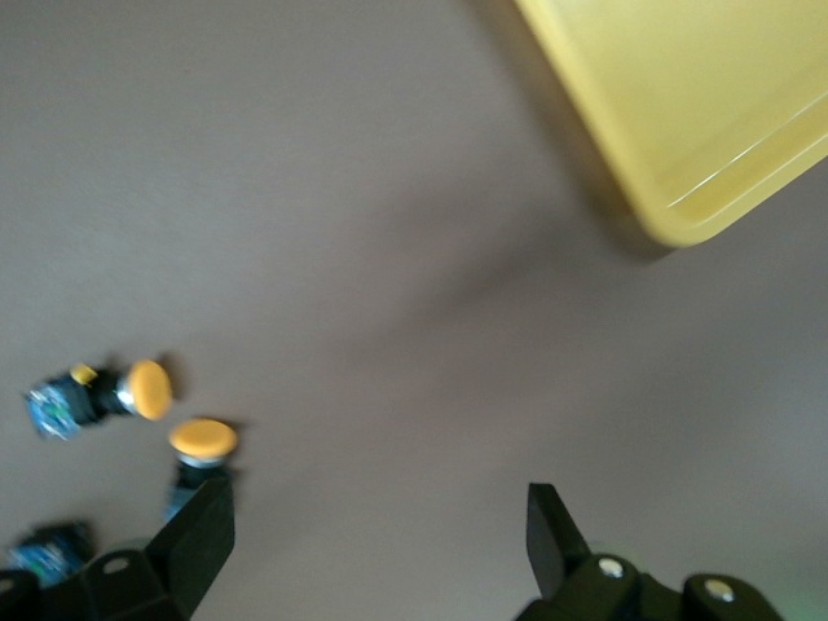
Shift needed to aim at the yellow tray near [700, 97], excluding any forward motion? right: 8.1 inches, up: 7.3 inches
Sideways move to line up with the yellow button near [202, 439], please. left: 5.2 inches
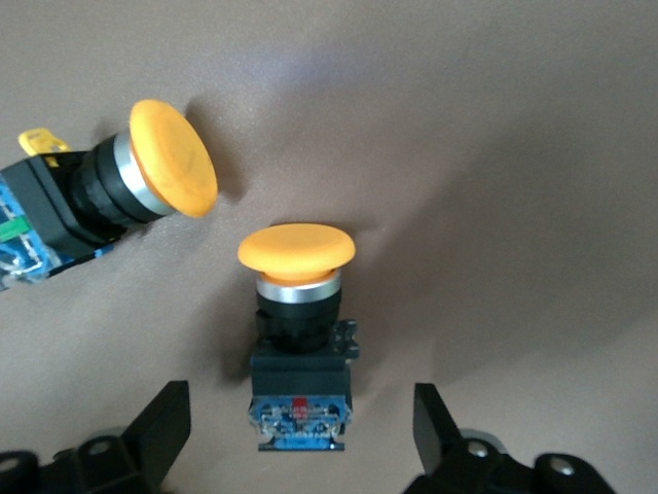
Shift needed to aim at the yellow button near [172, 156], excluding any forward motion? left: 1.4 inches, up: 3.6 inches
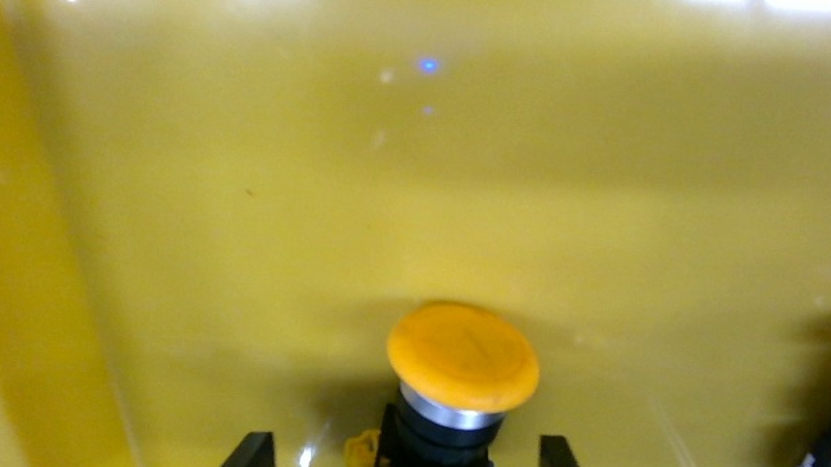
Shift needed to aim at the yellow button near [460, 354], excluding any forward motion? right: 0.6 inches, up: 1.5 inches
